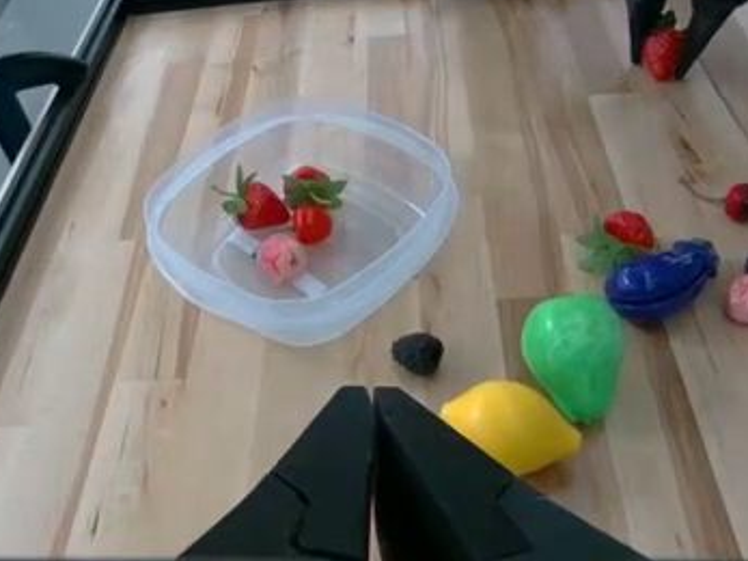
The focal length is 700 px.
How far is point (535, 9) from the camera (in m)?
0.630
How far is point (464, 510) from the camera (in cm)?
6.7
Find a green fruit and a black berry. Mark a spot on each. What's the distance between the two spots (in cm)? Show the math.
Green fruit: pixel (574, 331), depth ≈ 33.1 cm
Black berry: pixel (414, 350), depth ≈ 38.2 cm
Difference across the image ≈ 7.0 cm
Depth difference = 38.2 − 33.1 = 5.1 cm
Straight-line distance = √(difference across the image² + depth difference²) = √(7.0² + 5.1²) = 8.7 cm
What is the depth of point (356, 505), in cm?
6.7
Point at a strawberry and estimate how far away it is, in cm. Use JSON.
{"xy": [665, 44], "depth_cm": 52.1}
